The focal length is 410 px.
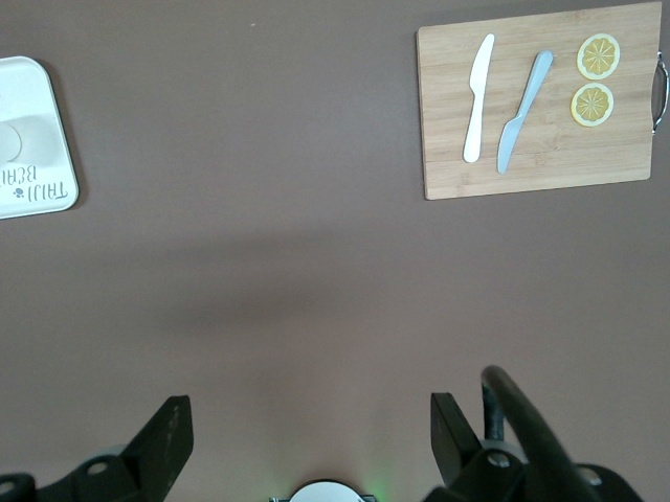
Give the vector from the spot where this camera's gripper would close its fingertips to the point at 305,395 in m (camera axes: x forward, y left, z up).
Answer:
(0.517, 0.044, -0.181)

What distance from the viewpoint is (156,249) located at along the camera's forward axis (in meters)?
0.634

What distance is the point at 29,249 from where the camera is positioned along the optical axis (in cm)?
63.5

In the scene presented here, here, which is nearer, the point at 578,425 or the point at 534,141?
the point at 534,141

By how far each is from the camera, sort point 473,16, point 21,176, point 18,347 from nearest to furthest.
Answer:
point 473,16 < point 21,176 < point 18,347

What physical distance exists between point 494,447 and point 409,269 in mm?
531

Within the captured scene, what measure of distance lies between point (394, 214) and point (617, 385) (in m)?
0.477

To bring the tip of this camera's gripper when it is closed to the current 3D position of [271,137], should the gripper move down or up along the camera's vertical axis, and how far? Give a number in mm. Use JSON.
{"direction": "up", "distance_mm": 231}

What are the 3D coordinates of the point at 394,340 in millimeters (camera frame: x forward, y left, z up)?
(660, -92, -143)

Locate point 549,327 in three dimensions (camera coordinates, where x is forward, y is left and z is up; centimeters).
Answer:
(65.4, -34.3, -12.2)

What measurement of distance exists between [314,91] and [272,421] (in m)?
0.540

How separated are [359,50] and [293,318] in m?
0.416

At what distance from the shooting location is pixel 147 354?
668 mm

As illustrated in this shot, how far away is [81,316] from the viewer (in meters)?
0.656

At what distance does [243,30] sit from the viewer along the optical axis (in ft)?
1.876

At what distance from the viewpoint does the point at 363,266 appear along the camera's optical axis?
637mm

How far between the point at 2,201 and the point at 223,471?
1.868 feet

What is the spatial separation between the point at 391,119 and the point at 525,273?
31.8 centimetres

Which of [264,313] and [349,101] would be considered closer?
[349,101]

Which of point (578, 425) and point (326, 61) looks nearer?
point (326, 61)

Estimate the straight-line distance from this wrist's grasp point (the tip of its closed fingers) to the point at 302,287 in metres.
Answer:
0.483

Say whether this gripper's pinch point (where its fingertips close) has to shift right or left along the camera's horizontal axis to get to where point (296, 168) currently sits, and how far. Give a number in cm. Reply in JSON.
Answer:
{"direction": "left", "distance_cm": 5.0}

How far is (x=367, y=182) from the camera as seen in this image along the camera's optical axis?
0.612 meters

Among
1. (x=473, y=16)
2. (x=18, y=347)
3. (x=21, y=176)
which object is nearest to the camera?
(x=473, y=16)

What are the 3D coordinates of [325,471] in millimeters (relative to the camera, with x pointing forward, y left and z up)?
(709, 22, -385)

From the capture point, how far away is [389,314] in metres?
0.652

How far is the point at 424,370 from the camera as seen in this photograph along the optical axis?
2.199 ft
